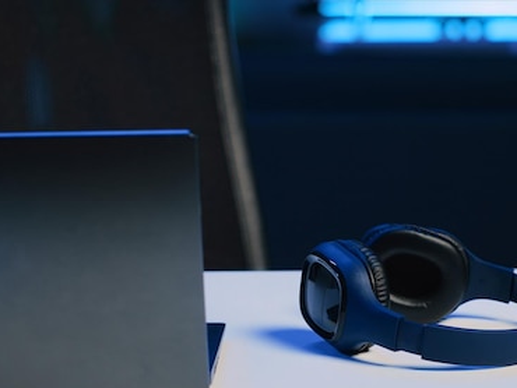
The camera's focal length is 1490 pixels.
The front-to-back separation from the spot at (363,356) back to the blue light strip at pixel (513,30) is 1.46 meters.
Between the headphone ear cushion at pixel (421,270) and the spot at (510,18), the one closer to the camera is the headphone ear cushion at pixel (421,270).
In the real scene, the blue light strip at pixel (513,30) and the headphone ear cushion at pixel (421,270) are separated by 1.44 meters, point to point.
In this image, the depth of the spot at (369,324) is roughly 1.07 meters.
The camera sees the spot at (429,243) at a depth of 1.21 meters.
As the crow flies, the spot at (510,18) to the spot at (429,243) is 1.43 meters.
